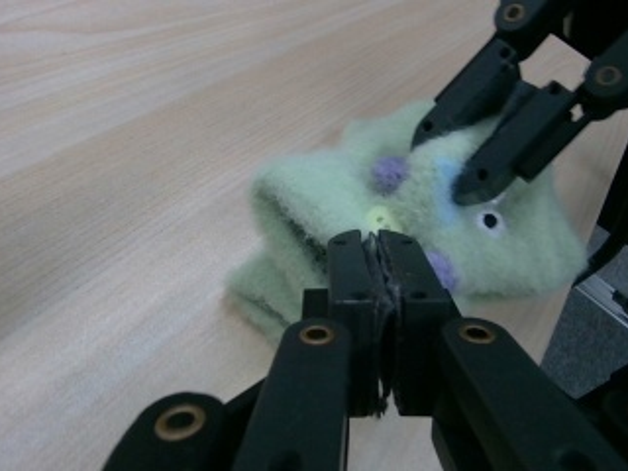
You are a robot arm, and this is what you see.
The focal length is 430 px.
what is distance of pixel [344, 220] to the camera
It's about 0.113 m away.
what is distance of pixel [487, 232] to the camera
It's about 0.120 m away.
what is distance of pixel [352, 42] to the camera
It's about 0.257 m away.
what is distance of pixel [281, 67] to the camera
It's about 0.225 m away.
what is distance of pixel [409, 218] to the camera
It's about 0.113 m away.
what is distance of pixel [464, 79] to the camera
It's about 0.116 m away.
